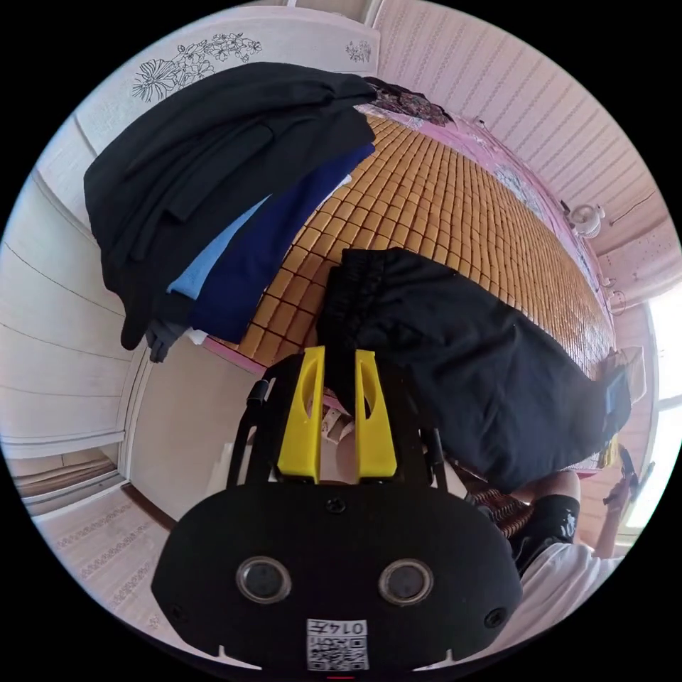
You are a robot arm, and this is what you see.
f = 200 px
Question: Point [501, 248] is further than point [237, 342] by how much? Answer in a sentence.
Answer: In this image, point [501, 248] is behind point [237, 342] by roughly 11.3 cm.

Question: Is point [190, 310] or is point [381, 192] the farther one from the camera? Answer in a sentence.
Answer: Between point [190, 310] and point [381, 192], the more distant from the lens is point [381, 192].

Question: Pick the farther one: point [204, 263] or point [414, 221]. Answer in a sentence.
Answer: Of point [204, 263] and point [414, 221], the camera is farther from point [414, 221].

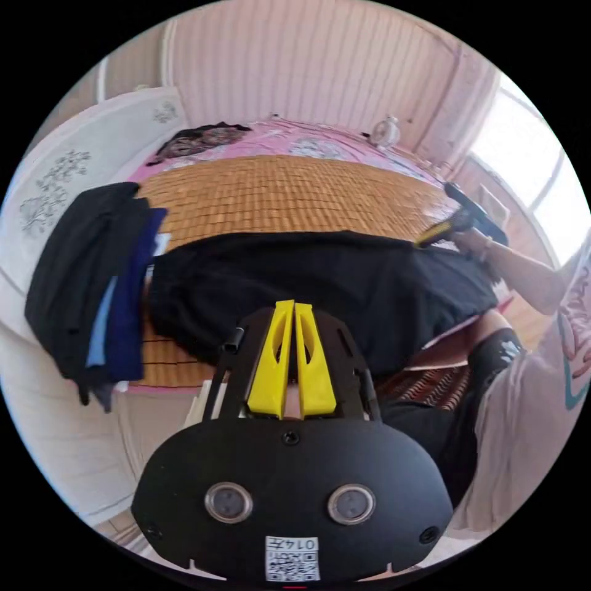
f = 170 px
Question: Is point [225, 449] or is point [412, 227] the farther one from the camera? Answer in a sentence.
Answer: Between point [225, 449] and point [412, 227], the more distant from the lens is point [412, 227].

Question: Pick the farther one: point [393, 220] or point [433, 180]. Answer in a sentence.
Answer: Of point [393, 220] and point [433, 180], the camera is farther from point [433, 180].

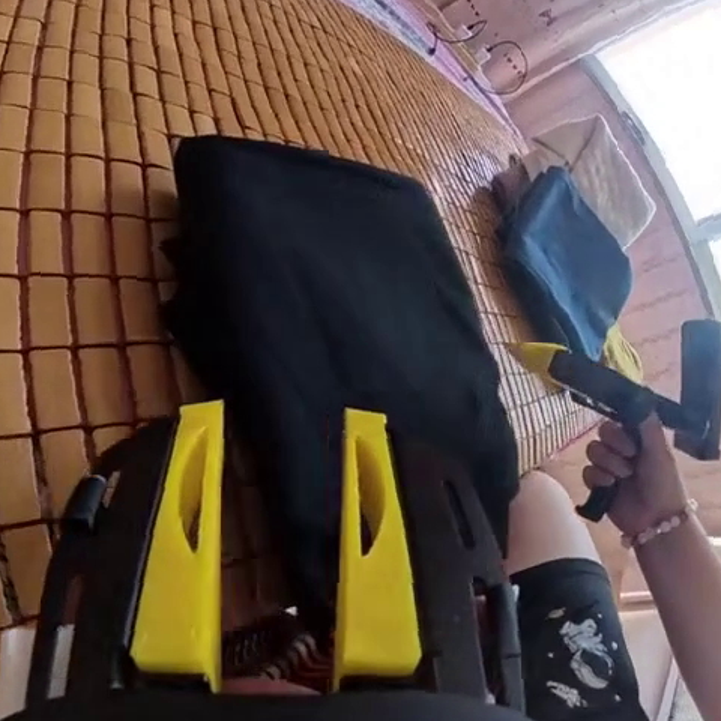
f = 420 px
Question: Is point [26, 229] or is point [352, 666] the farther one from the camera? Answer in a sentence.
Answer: Between point [26, 229] and point [352, 666], the more distant from the lens is point [26, 229].

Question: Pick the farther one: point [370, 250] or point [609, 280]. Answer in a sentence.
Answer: Of point [370, 250] and point [609, 280], the camera is farther from point [609, 280].

